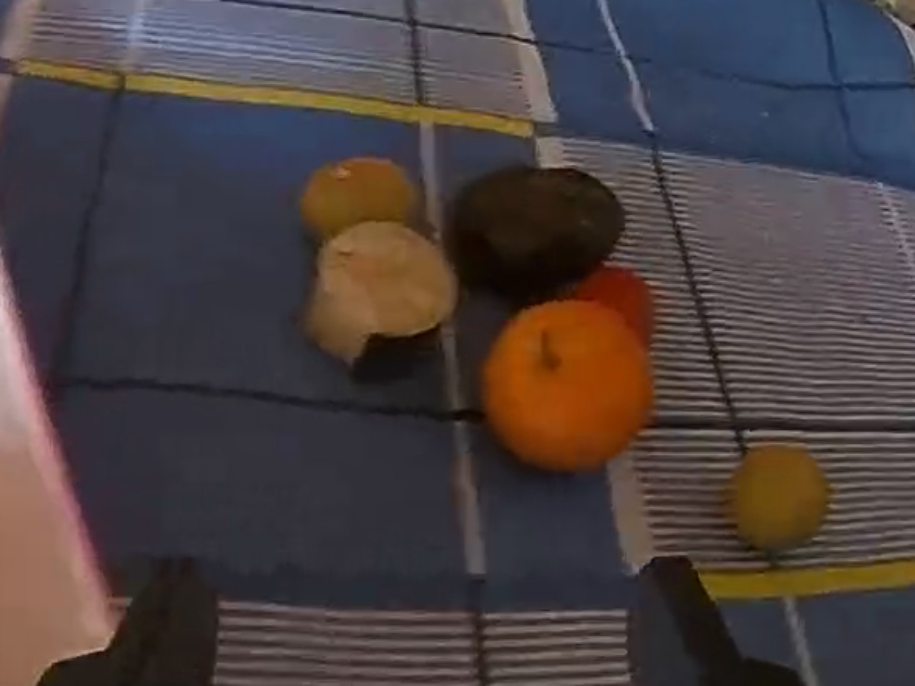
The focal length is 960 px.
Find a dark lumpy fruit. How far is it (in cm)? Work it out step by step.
Location: (533, 229)
Endpoints: (448, 231), (619, 238)
Apparent size = √((619 − 448)² + (238 − 231)²) = 171 px
True size ≈ 4.5 cm
Depth = focal length × true size / apparent size = 960 × 4.5 / 171 = 25.3 cm
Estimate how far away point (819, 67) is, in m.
0.35
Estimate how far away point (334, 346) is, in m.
0.23
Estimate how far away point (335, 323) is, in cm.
22.1
